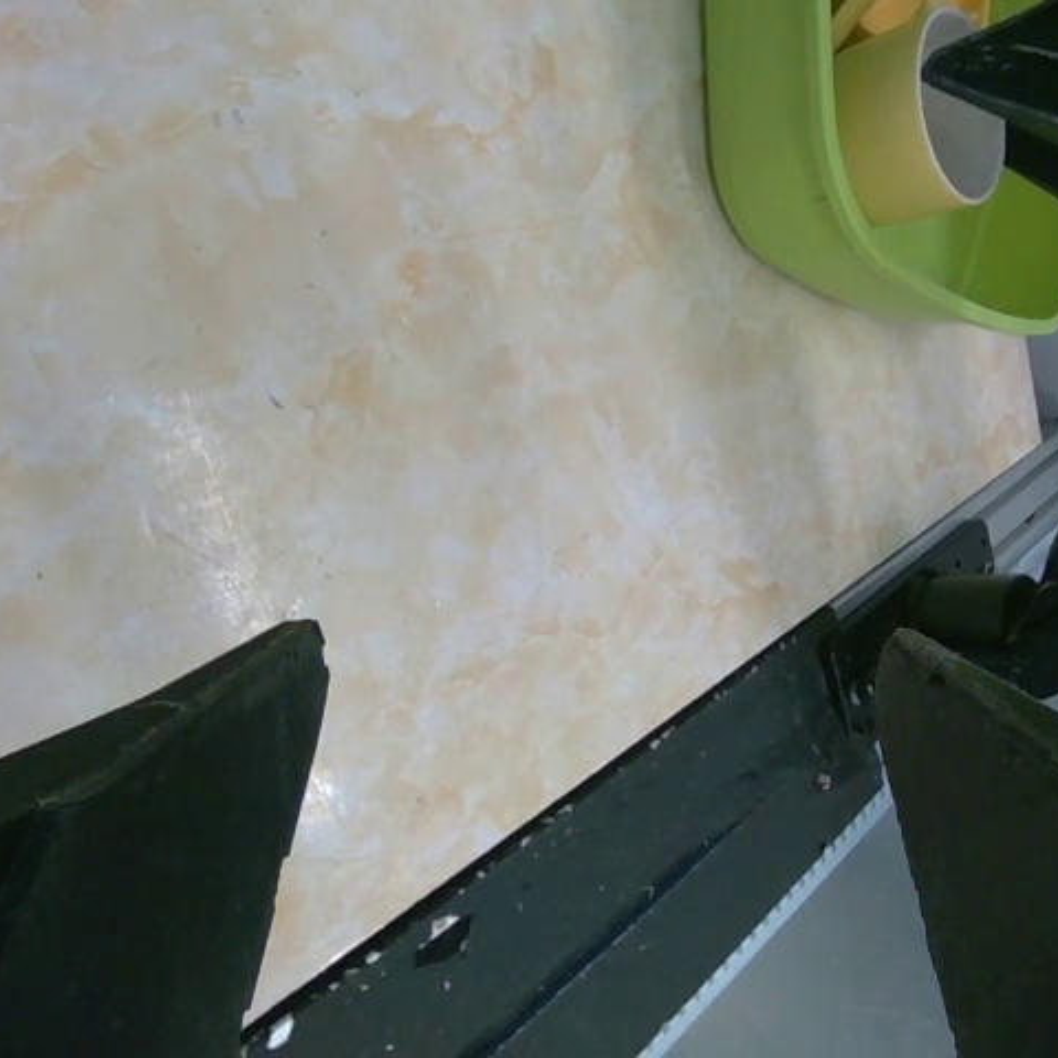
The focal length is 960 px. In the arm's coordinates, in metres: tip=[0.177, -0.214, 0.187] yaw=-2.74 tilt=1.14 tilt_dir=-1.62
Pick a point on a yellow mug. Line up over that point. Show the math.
Yellow mug: pixel (922, 144)
Spot straight below the gripper: (177, 632)
Gap right in the picture ~ 0.244 m
Gap up in the picture ~ 0.195 m
Picture right, in the arm's axes = (cos(yaw), sin(yaw)) = (cos(-2.74), sin(-2.74)) = (-0.920, -0.391)
Picture up, in the arm's axes = (-sin(yaw), cos(yaw)) = (0.391, -0.920)
Move = gap right * picture right + gap up * picture up = 0.244 * (-0.920, -0.391) + 0.195 * (0.391, -0.920) = (-0.148, -0.275) m
New position = tip + move = (0.177, -0.214) + (-0.148, -0.275) = (0.029, -0.489) m
Length of the move = sqrt((-0.148)**2 + (-0.275)**2) = 0.312 m
Already lined up (within 0.02 m)? 0.312 >= 0.02, so no
